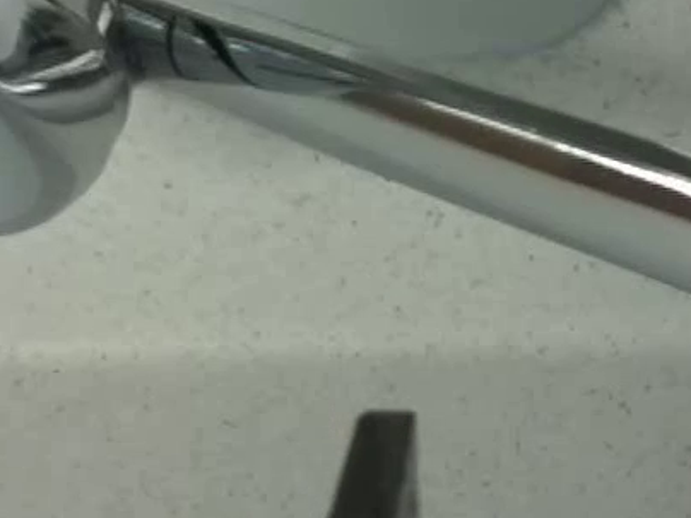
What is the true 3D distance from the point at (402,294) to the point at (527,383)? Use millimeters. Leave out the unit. 47
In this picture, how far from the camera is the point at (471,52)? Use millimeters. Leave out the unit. 316
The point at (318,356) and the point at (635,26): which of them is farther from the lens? point at (318,356)
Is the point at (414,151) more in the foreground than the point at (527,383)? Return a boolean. True
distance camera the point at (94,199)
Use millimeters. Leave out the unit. 368
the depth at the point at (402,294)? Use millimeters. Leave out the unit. 382
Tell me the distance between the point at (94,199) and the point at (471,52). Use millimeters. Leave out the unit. 120
